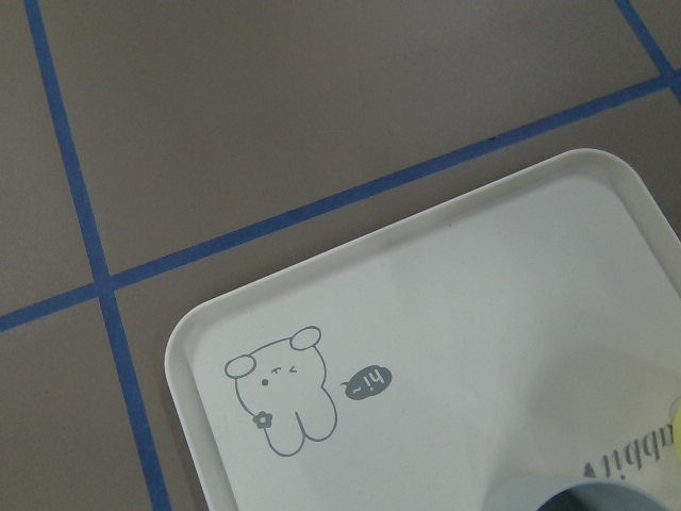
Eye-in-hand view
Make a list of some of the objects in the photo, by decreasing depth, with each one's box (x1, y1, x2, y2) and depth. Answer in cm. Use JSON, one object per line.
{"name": "white rectangular tray", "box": [165, 149, 681, 511], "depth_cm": 29.4}
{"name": "yellow object", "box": [671, 407, 681, 459], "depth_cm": 27.5}

